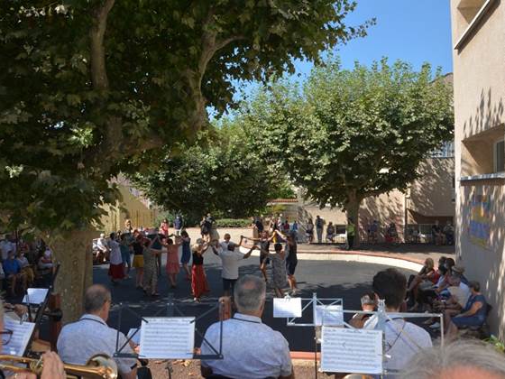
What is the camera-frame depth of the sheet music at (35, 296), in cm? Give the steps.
Edges: (24, 295), (46, 296)
True span across the line of sight ≈ 28.3 cm
Span in the image = √((46 - 24)² + (296 - 295)²) = 22 px
Focal length ≈ 540 px
Distance = focal length × true span / span in the image = 540 × 28.3 / 22 = 694.6 cm
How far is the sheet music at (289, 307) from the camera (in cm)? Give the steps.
Edges: (273, 307), (302, 307)
True span across the line of sight ≈ 36.3 cm
Span in the image = 302 - 273 = 29 px
Distance = focal length × true span / span in the image = 540 × 36.3 / 29 = 675.9 cm
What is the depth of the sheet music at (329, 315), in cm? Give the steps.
Edges: (313, 315), (343, 315)
True span across the line of sight ≈ 35.1 cm
Span in the image = 343 - 313 = 30 px
Distance = focal length × true span / span in the image = 540 × 35.1 / 30 = 631.8 cm
